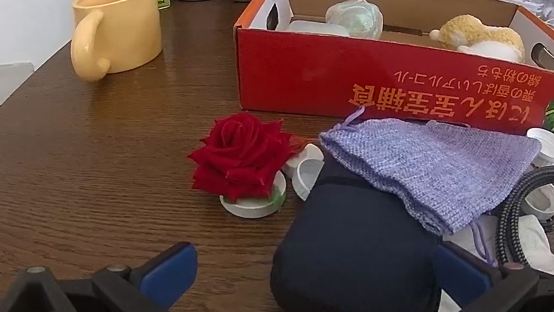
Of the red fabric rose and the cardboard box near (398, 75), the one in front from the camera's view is the red fabric rose.
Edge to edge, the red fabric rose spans 1.8 in.
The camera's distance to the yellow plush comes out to 14.6 in.
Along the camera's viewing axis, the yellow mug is 12.1 in out.
